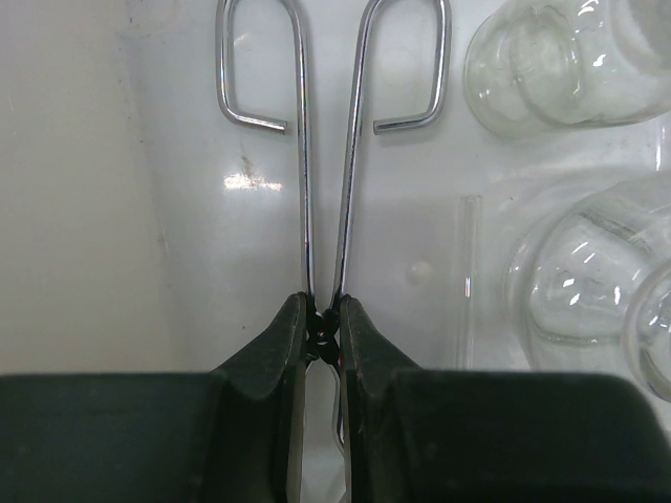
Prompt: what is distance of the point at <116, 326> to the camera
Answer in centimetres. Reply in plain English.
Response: The distance between the lens and the point at <116, 326> is 15.5 cm.

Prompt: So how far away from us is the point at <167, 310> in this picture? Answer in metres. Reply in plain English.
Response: In this image, the depth of the point at <167, 310> is roughly 0.154 m.

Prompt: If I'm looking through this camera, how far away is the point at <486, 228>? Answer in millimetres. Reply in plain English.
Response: The range from the camera to the point at <486, 228> is 154 mm.

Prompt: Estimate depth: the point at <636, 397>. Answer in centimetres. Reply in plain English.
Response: The point at <636, 397> sits 3.4 cm from the camera.

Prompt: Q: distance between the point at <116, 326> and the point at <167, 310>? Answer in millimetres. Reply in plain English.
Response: The point at <167, 310> lies at a distance from the point at <116, 326> of about 20 mm.

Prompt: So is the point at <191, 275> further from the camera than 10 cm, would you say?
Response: Yes

